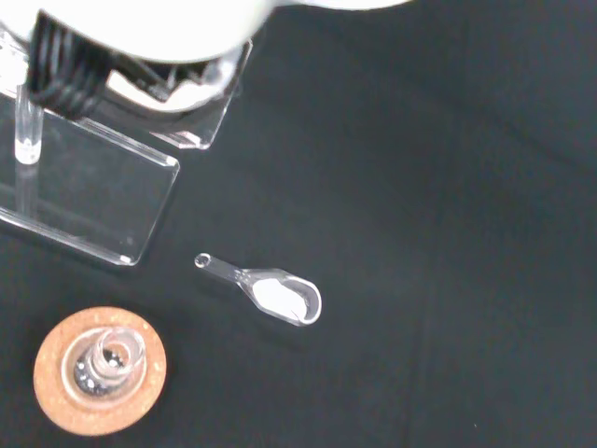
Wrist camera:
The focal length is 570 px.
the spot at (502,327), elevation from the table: 0.0 centimeters
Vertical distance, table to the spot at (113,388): 3.3 centimeters
